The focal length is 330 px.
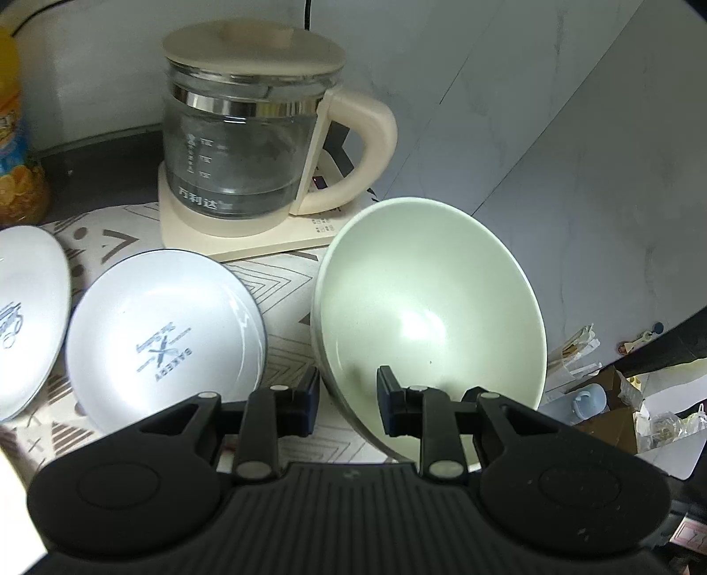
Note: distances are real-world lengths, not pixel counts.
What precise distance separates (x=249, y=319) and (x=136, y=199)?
0.20 meters

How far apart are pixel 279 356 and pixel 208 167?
0.552 feet

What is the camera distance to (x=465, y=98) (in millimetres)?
487

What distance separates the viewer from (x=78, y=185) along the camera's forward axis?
10.71 inches

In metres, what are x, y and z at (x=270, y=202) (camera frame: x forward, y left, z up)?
(0.279, 0.069, 0.081)

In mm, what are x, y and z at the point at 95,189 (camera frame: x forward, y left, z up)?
(281, 291, 121)

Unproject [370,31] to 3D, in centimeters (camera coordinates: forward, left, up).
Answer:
(31.6, -2.7, 33.1)

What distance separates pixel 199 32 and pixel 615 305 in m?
0.89

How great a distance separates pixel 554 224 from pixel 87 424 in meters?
0.94

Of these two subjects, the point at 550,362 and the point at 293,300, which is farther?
the point at 550,362

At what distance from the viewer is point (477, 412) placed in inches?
3.60

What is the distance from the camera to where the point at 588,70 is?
0.47 m

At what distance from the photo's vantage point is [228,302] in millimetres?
270

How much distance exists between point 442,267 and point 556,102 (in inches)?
27.41

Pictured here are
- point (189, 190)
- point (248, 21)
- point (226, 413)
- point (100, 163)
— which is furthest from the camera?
point (100, 163)

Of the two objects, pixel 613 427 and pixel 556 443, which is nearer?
pixel 556 443

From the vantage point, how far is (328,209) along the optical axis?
32.1 cm

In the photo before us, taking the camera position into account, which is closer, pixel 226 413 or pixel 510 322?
pixel 226 413

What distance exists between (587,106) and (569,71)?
0.11 meters

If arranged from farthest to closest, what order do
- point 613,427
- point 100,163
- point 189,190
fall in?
point 613,427 → point 100,163 → point 189,190

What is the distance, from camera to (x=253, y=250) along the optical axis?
0.998 ft

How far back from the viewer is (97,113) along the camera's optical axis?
25.4 centimetres

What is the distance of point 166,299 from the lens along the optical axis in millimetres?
260
